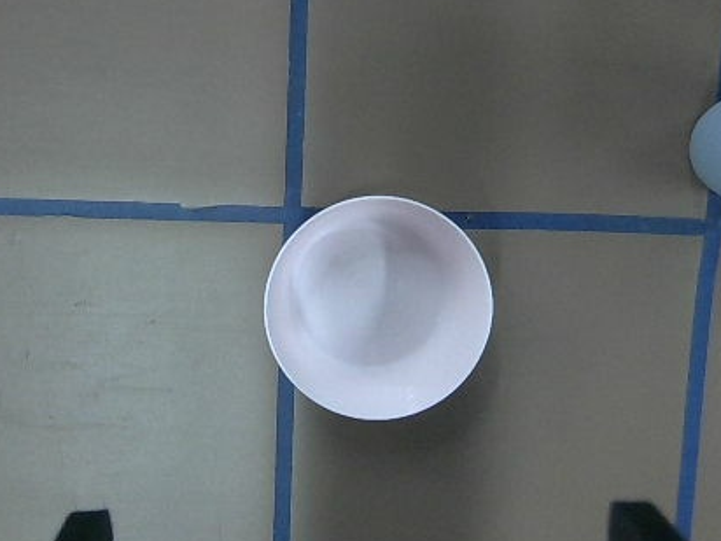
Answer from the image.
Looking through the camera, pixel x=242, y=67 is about 444 mm away.
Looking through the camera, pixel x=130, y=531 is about 490 mm away.
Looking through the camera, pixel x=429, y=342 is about 466 mm away.
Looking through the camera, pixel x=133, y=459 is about 483 mm away.
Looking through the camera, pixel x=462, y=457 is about 498 mm away.
